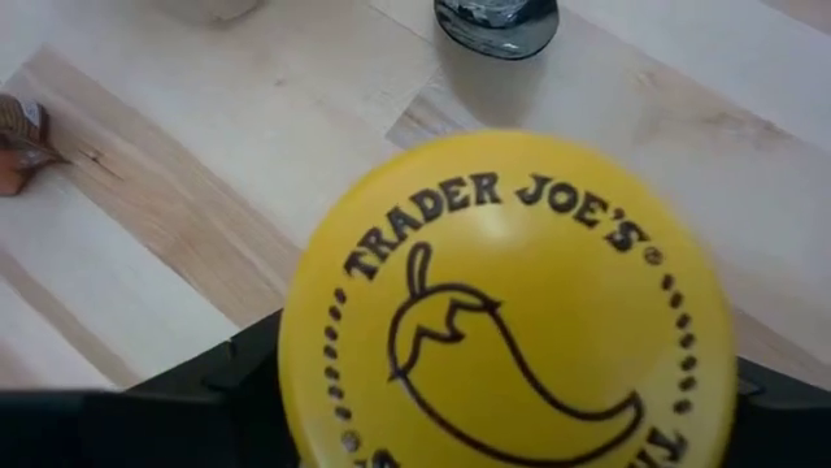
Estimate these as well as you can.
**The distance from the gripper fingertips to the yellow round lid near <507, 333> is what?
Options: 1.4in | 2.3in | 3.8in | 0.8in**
2.3in

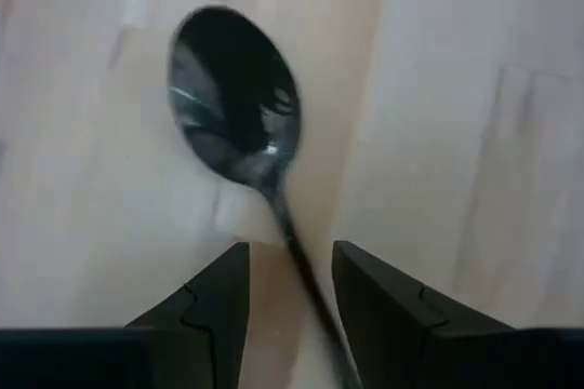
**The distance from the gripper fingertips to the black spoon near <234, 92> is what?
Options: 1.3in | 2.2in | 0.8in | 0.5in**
2.2in

